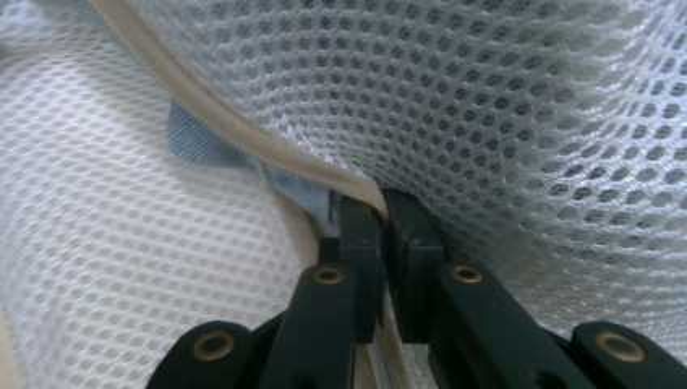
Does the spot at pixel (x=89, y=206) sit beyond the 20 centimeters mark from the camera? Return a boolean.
false
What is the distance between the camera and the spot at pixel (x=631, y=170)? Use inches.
2.7 inches
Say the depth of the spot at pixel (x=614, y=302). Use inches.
3.2 inches
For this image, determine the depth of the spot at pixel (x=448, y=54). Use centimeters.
7.1 centimeters
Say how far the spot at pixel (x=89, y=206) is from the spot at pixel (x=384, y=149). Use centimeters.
8.1 centimeters
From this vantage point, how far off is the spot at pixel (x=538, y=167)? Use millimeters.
74 millimeters
